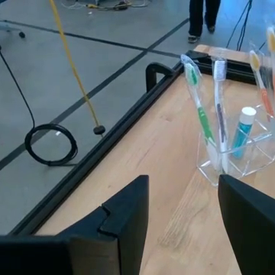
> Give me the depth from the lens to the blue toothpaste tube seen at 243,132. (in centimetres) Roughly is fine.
~36 centimetres
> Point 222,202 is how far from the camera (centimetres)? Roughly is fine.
~10 centimetres
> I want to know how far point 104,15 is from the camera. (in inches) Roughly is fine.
~149 inches
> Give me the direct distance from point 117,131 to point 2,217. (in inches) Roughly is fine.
~46 inches
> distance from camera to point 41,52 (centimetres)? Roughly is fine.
~294 centimetres
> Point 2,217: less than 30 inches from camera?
No
